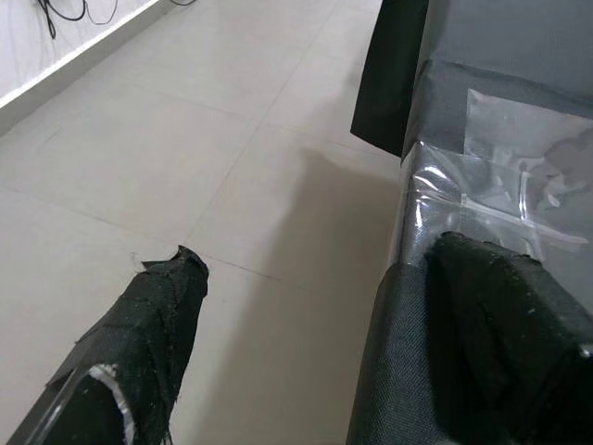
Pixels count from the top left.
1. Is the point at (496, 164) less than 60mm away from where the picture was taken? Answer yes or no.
no
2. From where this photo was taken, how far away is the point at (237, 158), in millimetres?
1074mm
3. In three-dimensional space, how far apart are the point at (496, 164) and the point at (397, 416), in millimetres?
98mm
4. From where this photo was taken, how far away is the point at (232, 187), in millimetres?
1010mm
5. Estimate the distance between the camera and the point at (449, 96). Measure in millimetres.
181mm
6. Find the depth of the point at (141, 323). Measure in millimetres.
66mm
